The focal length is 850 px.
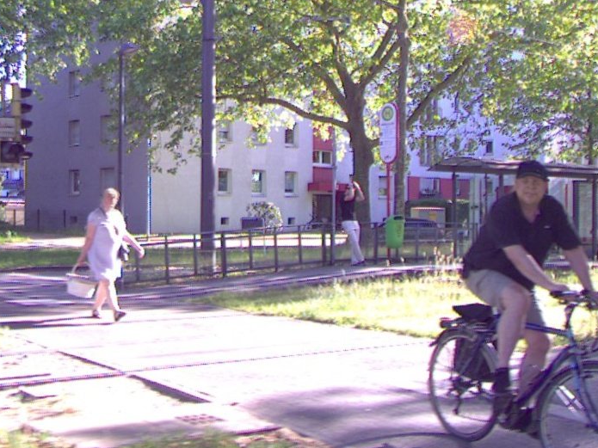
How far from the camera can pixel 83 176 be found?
46.2m

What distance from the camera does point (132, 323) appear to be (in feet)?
32.1

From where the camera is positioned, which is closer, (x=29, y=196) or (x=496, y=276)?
(x=496, y=276)

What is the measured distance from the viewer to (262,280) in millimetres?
15423

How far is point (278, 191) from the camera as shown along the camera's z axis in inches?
1942

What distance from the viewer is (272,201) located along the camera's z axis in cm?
4400

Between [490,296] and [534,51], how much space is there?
41687 millimetres

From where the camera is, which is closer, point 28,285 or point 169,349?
point 169,349

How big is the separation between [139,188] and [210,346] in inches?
1380

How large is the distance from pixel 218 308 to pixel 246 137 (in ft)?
90.3

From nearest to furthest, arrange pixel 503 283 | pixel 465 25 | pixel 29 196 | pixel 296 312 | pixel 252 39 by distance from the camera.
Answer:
pixel 503 283 → pixel 296 312 → pixel 252 39 → pixel 465 25 → pixel 29 196

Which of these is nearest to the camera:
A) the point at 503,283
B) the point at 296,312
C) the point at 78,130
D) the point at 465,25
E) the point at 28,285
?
the point at 503,283

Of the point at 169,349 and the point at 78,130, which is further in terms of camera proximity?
the point at 78,130

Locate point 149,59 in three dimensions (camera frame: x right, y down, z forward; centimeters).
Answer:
(-448, -478, 2522)

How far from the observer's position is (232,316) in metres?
10.7

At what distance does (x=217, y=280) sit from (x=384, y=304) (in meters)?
3.49

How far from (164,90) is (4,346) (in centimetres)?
1891

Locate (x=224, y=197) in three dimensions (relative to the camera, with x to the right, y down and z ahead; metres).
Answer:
(-4.10, -1.38, 46.17)

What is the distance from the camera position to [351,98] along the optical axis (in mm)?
34172

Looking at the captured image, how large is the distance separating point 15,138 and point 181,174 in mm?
29979

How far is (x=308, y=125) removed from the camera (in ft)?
168

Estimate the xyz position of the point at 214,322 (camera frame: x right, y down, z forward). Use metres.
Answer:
(-1.03, 1.16, 10.32)

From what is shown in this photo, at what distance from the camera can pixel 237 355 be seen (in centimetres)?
810
